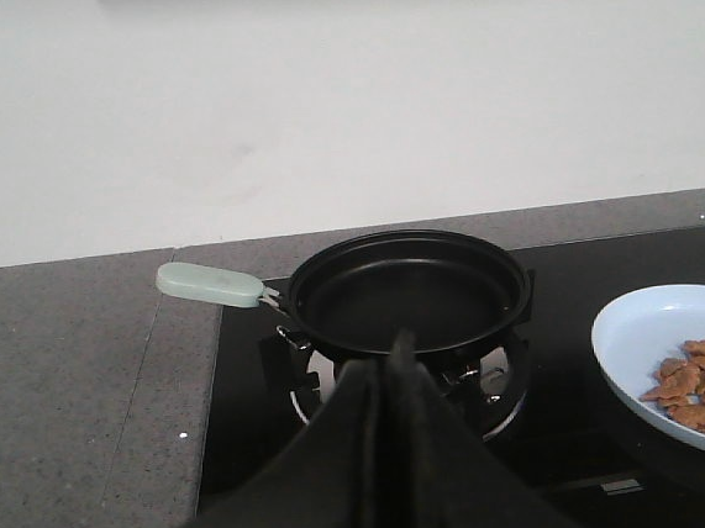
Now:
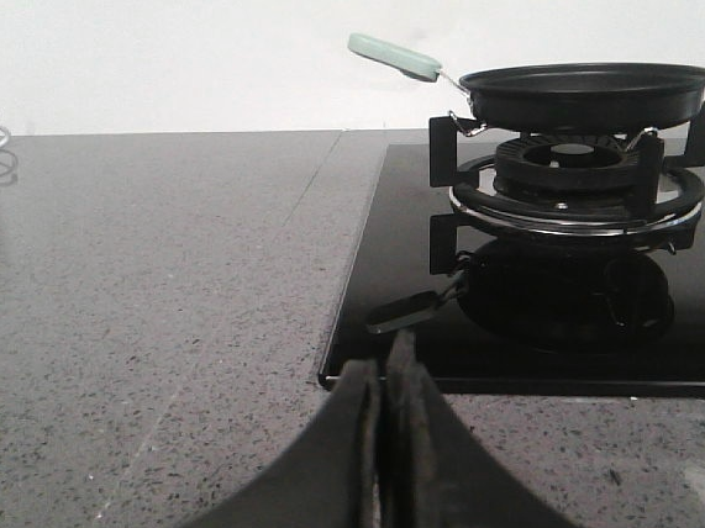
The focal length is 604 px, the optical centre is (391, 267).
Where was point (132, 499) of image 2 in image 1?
out of view
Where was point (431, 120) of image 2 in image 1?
[261, 344]
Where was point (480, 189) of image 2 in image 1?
[321, 389]
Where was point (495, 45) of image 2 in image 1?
[327, 156]
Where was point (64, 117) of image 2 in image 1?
out of view
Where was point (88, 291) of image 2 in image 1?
out of view
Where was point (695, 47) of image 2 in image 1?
[516, 145]
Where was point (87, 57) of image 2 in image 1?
out of view
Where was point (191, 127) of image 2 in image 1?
out of view
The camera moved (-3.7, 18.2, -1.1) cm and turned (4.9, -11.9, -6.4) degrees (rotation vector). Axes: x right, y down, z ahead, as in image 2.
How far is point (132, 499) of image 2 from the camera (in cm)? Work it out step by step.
Match in image 1: out of view, so can't triangulate
Depth by eye ≈ 20.3 cm
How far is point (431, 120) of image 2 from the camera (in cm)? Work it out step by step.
Match in image 1: (261, 344)
Lens distortion: small
Corrected for the turn = (261, 344) rotated by (-4.9, 11.9, 6.4) degrees = (377, 387)
Disparity in y = 387 - 120 = 267 px
Pixels from centre = 387 - 267 = 120 px
Depth = (focal length · move down - pixels from centre · move ahead) / disparity = (604 · 18.2 - 120 · (-1.1)) / 267 = (10992.8 - (-132)) / 267 = 11124.8 / 267 = 41.7 cm
